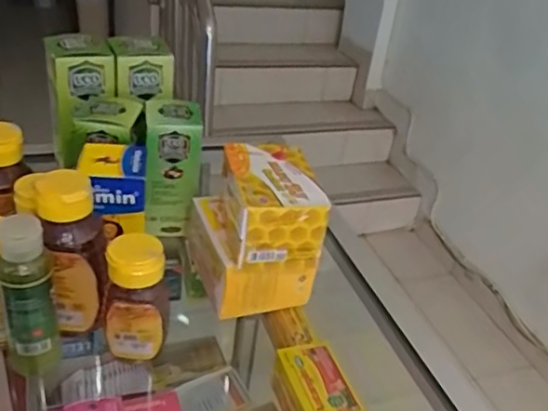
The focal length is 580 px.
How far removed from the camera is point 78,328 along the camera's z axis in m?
0.46

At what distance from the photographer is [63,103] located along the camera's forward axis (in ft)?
1.85

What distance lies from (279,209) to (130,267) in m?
0.12

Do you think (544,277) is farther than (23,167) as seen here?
Yes

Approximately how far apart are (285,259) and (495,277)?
171.1 cm

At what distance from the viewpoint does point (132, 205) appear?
1.577 ft

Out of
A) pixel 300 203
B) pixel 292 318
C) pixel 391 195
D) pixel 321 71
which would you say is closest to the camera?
pixel 300 203

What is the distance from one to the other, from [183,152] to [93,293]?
0.532ft

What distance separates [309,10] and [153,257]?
2442 mm

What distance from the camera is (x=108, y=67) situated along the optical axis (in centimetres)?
56.4

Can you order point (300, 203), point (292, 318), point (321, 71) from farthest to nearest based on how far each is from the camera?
point (321, 71) → point (292, 318) → point (300, 203)

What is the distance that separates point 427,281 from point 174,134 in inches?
74.50

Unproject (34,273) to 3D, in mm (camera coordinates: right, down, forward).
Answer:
(-160, 46, 390)

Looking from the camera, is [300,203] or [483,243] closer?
[300,203]

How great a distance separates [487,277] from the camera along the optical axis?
2015 mm

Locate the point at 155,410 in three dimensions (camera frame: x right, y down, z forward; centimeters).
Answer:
(-12.3, 21.3, 60.7)

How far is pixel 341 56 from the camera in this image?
2.49 metres

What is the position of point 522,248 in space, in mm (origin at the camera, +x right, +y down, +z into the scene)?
(833, 145, 1958)

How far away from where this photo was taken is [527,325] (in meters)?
1.87

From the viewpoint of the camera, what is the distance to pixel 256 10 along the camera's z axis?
8.206 feet

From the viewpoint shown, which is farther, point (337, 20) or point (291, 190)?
point (337, 20)

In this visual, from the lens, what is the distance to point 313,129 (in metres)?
2.47

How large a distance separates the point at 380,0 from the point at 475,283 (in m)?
1.22
